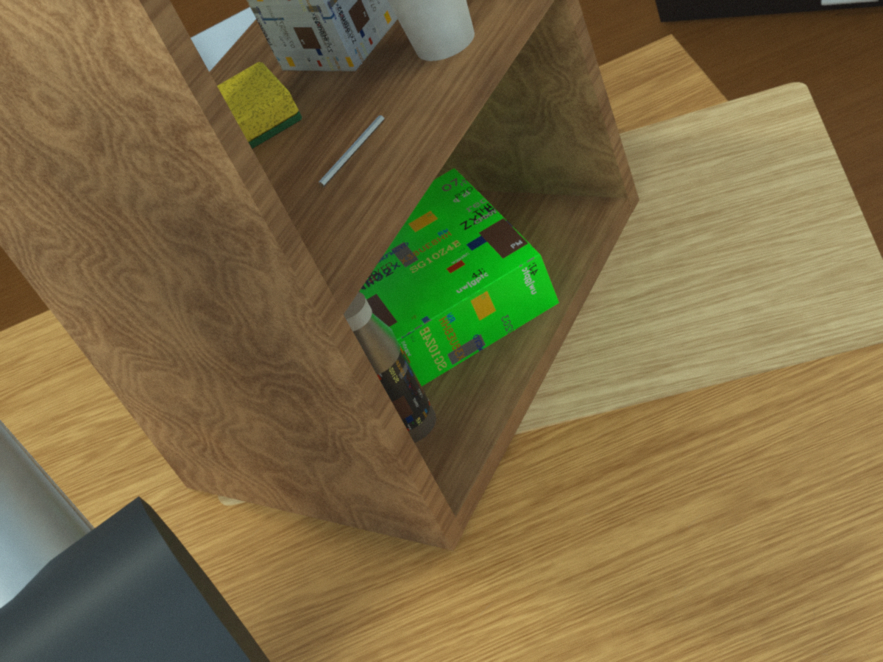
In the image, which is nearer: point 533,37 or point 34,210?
point 34,210

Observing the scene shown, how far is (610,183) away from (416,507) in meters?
0.378

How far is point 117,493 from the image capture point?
111.1 cm

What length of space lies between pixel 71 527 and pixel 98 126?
0.337 m

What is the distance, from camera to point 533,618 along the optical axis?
871mm

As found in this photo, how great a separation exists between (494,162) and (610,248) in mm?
146

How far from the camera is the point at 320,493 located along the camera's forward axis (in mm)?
965

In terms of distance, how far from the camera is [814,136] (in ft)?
3.692

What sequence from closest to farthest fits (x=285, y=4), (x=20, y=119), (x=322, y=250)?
(x=20, y=119), (x=322, y=250), (x=285, y=4)

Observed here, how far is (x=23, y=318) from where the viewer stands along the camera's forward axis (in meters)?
2.795

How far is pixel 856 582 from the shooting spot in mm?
807

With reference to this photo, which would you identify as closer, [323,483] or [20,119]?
[20,119]

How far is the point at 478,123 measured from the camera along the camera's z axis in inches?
44.92

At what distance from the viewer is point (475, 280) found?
3.364 feet

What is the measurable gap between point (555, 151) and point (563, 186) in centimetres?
4.1

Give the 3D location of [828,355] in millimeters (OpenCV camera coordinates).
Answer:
(293, 19, 945)

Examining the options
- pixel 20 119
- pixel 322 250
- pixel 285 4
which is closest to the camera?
pixel 20 119

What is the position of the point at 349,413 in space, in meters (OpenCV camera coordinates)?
(-0.062, 0.056, 0.847)

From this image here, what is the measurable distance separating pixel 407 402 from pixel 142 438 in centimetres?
30.8

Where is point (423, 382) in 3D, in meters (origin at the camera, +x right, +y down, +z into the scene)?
(-0.015, 0.043, 1.043)

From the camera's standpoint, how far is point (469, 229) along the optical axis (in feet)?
3.529

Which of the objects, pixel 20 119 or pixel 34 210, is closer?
pixel 20 119

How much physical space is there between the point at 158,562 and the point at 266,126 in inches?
23.01
